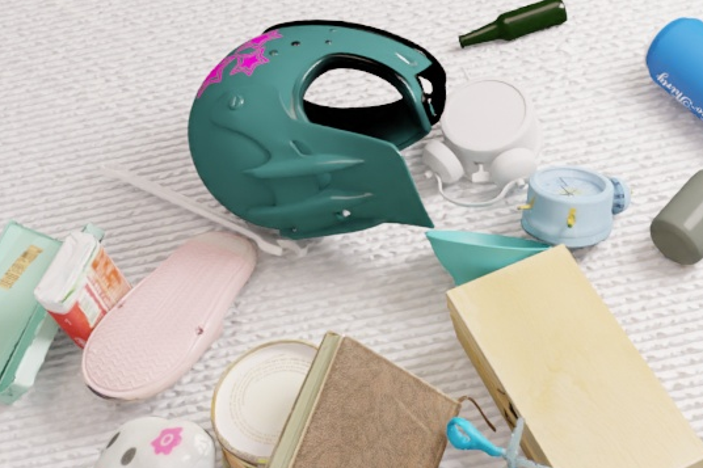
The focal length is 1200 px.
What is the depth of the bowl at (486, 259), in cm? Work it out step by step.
Edges: (427, 238), (551, 246)
Actual size parallel to the image plane ≈ 11.7 cm
Size in pixels = √((551 − 427)² + (246 − 238)²) = 124 px
Distance = focal length × actual size ÷ size in pixels = 1200 × 11.7 ÷ 124 = 113.2 cm
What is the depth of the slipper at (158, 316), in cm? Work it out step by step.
Edges: (95, 394), (248, 240)
Actual size parallel to the image plane ≈ 20.9 cm
Size in pixels = √((248 − 95)² + (394 − 240)²) = 217 px
Distance = focal length × actual size ÷ size in pixels = 1200 × 20.9 ÷ 217 = 115.6 cm
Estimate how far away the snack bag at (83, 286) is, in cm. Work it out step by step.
Edges: (102, 230), (41, 307)
Actual size parallel to the image plane ≈ 9.3 cm
Size in pixels = √((102 − 41)² + (307 − 230)²) = 98 px
Distance = focal length × actual size ÷ size in pixels = 1200 × 9.3 ÷ 98 = 113.9 cm
